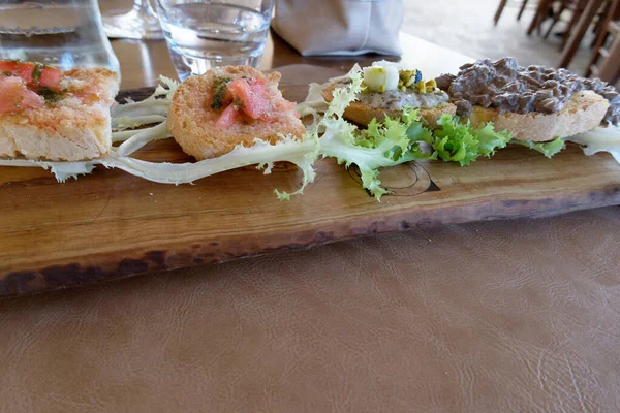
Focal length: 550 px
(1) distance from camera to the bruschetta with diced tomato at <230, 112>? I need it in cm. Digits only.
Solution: 28.4
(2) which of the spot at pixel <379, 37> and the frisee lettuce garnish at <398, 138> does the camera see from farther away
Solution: spot at pixel <379, 37>
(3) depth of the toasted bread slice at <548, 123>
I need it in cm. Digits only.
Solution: 32.4
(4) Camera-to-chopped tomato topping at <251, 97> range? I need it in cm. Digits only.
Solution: 28.6
